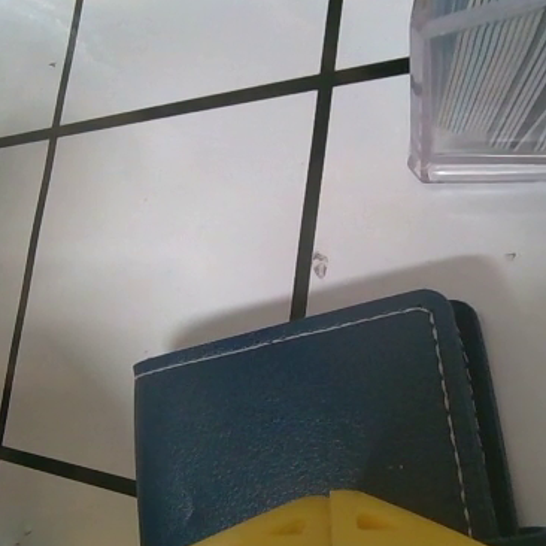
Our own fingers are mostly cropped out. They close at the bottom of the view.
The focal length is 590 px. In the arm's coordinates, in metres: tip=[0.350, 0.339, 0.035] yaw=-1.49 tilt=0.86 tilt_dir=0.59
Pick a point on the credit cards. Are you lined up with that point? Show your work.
Credit cards: at (545, 79)
Spot straight below the gripper: (389, 515)
Error right in the picture: about 0.041 m
Error up in the picture: about 0.060 m
Picture right, in the arm's axes = (cos(yaw), sin(yaw)) = (cos(-1.49), sin(-1.49)) = (0.081, -0.997)
Picture up, in the arm's axes = (-sin(yaw), cos(yaw)) = (0.997, 0.081)
Move = error right * picture right + error up * picture up = 0.041 * (0.081, -0.997) + 0.060 * (0.997, 0.081) = (0.063, -0.036) m
Goal = tip + move = (0.350, 0.339) + (0.063, -0.036) = (0.413, 0.303) m
Length of the move = sqrt(0.063^2 + (-0.036)^2) = 0.073 m
Lined up (within 0.02 m)? 0.073 >= 0.02, so no
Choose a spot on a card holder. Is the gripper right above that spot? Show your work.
Card holder: at (305, 409)
Spot straight below the gripper: (389, 515)
Error right in the picture: about -0.008 m
Error up in the picture: about 0.020 m
Picture right, in the arm's axes = (cos(yaw), sin(yaw)) = (cos(-1.49), sin(-1.49)) = (0.081, -0.997)
Picture up, in the arm's axes = (-sin(yaw), cos(yaw)) = (0.997, 0.081)
Move = error right * picture right + error up * picture up = -0.008 * (0.081, -0.997) + 0.020 * (0.997, 0.081) = (0.019, 0.010) m
Goal = tip + move = (0.350, 0.339) + (0.019, 0.010) = (0.369, 0.349) m
Length of the move = sqrt(0.019^2 + 0.010^2) = 0.021 m
Lined up (within 0.02 m)? 0.021 >= 0.02, so no
